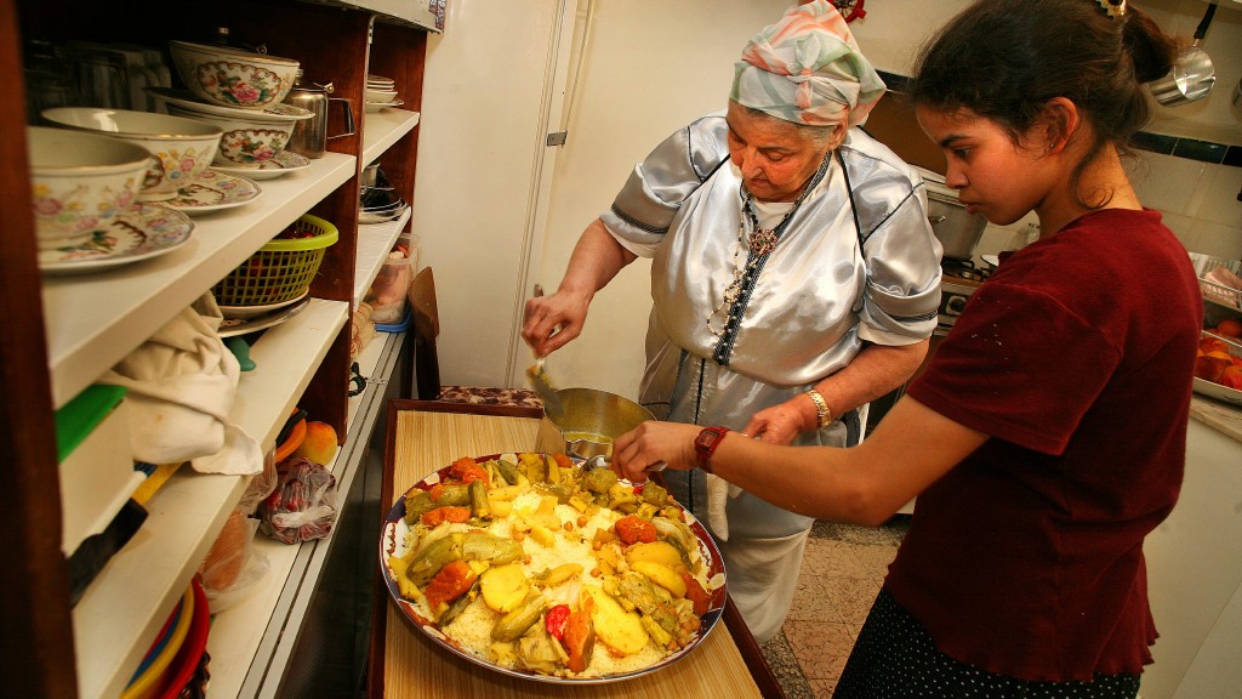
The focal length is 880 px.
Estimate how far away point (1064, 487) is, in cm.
113.0
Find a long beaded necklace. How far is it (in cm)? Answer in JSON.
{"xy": [757, 249], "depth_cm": 165.4}
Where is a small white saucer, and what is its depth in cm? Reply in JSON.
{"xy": [121, 242], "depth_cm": 73.9}
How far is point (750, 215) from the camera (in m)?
1.68
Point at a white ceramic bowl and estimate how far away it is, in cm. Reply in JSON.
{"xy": [157, 138], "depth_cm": 87.4}
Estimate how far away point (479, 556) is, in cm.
128.8
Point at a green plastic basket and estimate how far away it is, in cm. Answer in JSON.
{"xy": [278, 266], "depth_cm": 125.6}
